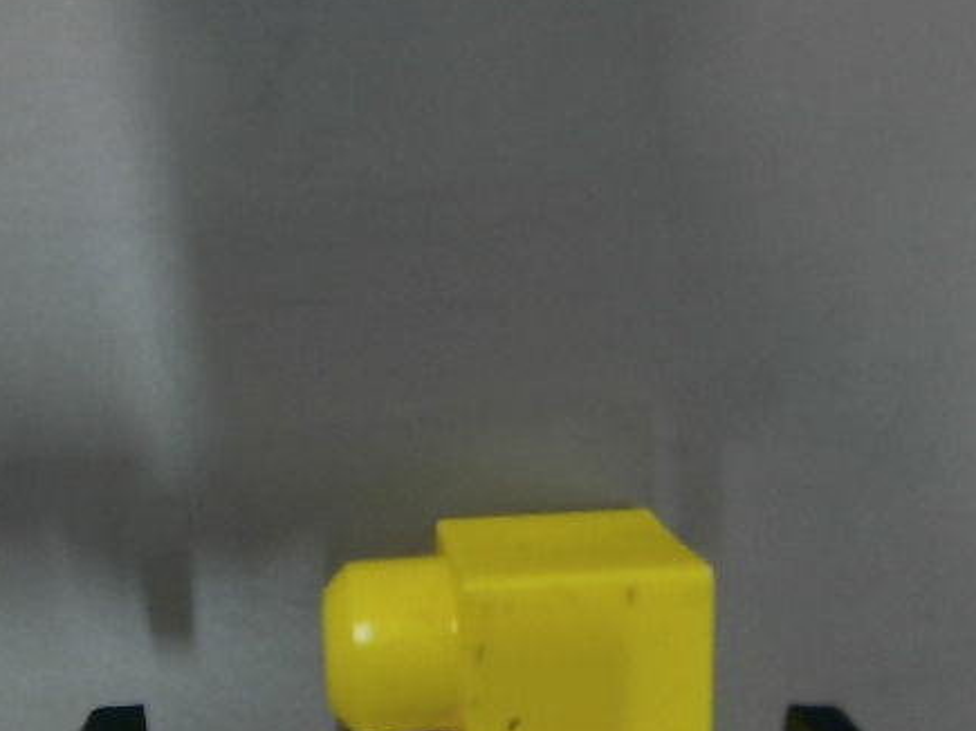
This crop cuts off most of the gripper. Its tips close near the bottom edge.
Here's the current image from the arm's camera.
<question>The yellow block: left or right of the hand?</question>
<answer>right</answer>
